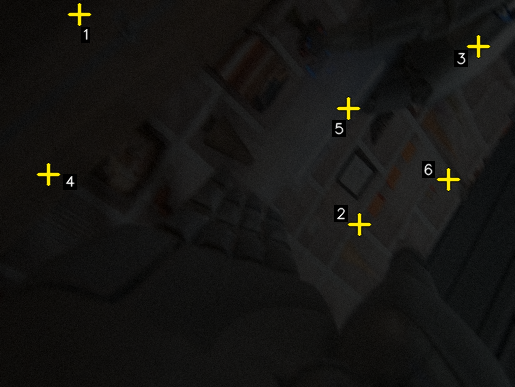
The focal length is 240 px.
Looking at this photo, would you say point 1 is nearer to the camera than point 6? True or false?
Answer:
True
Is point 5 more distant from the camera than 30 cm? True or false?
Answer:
False
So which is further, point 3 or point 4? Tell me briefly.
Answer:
Of point 3 and point 4, the one with the larger depth is point 4.
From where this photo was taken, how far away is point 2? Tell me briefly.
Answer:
Point 2 is at a depth of 68.2 cm.
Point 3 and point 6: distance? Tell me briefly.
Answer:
From point 3 to point 6 it is 75.7 cm.
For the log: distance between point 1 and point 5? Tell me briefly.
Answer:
Point 1 and point 5 are 23.5 cm apart.
